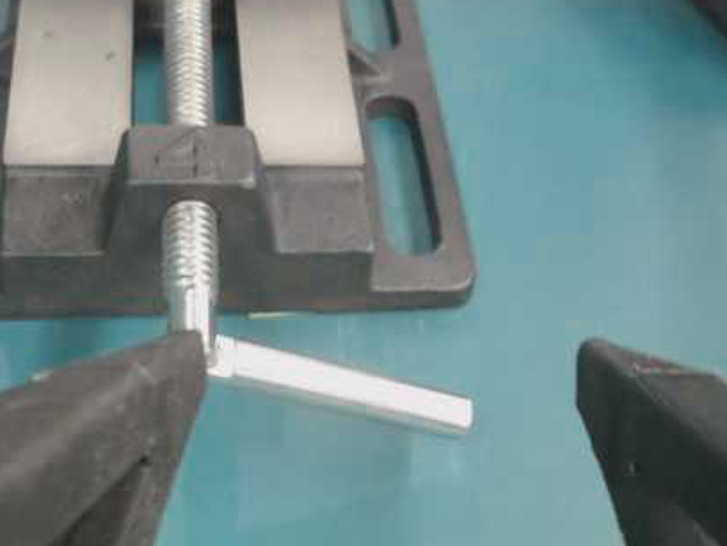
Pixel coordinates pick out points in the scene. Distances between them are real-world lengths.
<question>What's the distance between the point at (31,91) and the point at (715,164)? Write numbers in words.</question>
<answer>twenty-three centimetres</answer>
<question>Distance from the point at (633,248) to the point at (260,15)? Write numbers in words.</question>
<answer>fourteen centimetres</answer>
<question>Depth of the point at (31,91) from the viewer? Write numbers in words.</question>
<answer>thirty-three centimetres</answer>
